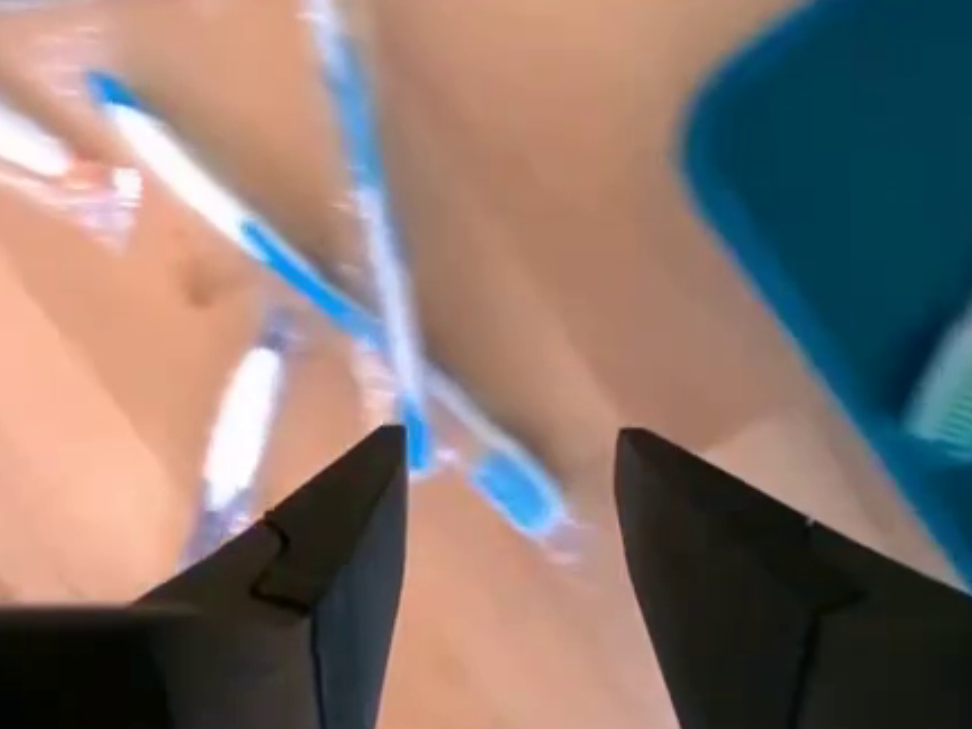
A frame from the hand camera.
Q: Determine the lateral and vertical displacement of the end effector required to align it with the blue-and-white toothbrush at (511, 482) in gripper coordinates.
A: right 0.3 inches / down 2.4 inches
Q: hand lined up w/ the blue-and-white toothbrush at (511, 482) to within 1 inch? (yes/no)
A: no
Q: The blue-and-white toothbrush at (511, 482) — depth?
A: 8.5 inches
